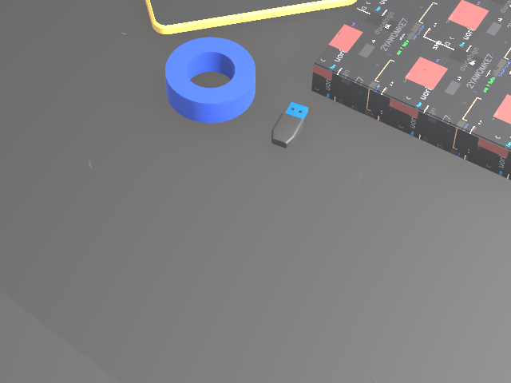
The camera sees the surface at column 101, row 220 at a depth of 0.874 meters.
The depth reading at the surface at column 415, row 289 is 0.847 meters.
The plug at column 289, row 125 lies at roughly 0.913 meters from the camera.
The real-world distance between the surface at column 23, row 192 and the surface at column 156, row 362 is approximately 0.149 meters.
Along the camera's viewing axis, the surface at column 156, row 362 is 0.812 meters out.
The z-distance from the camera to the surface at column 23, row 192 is 0.886 meters.
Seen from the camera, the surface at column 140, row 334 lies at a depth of 0.824 meters.
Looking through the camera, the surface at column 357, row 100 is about 0.925 meters away.
